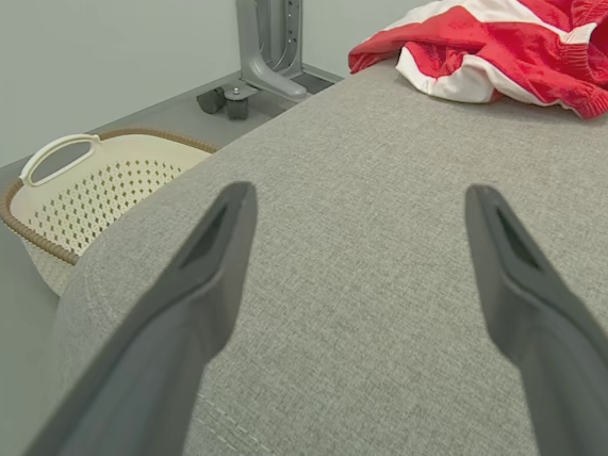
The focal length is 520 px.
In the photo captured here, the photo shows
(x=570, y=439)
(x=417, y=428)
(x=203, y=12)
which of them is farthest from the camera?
(x=203, y=12)

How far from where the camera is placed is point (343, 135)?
358mm

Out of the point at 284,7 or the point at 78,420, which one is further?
the point at 284,7

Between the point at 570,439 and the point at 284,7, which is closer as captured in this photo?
the point at 570,439

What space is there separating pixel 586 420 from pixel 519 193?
0.848ft

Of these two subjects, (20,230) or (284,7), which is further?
(284,7)

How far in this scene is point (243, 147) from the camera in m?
0.36

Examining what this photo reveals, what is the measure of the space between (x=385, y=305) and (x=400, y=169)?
104mm

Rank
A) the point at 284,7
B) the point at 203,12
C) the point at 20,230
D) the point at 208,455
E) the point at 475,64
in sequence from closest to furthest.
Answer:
the point at 208,455
the point at 475,64
the point at 20,230
the point at 203,12
the point at 284,7

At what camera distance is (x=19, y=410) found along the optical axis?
1.815 feet

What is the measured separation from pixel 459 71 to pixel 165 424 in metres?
0.35

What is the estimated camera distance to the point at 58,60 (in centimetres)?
75.5

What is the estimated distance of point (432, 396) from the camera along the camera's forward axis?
0.22m

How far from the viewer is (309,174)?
0.32 meters

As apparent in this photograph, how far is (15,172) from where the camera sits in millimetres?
786

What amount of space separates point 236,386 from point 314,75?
96.0cm

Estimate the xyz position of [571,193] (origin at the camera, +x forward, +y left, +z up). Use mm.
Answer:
(297, -158, 20)

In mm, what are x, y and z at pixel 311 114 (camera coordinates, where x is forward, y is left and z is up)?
(391, -6, 87)

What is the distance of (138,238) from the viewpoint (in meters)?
0.30

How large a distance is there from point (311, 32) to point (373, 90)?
707mm

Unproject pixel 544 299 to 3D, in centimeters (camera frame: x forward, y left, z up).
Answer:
(7.5, -3.5, -1.0)

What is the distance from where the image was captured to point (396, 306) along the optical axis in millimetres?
247

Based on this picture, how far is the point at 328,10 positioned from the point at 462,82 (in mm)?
718
